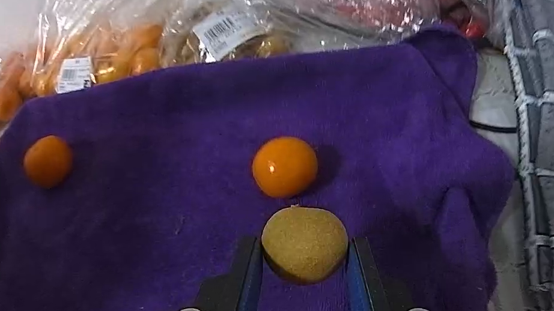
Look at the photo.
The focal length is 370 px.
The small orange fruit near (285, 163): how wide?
3.4 centimeters.
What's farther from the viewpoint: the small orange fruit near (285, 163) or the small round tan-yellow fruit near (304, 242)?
The small orange fruit.
